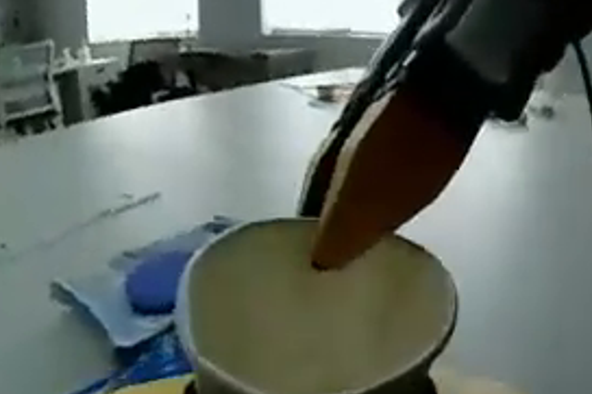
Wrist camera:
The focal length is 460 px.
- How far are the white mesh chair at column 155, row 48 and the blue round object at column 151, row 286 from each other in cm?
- About 283.6 cm.
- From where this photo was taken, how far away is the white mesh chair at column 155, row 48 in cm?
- Looks like 291.1 cm.
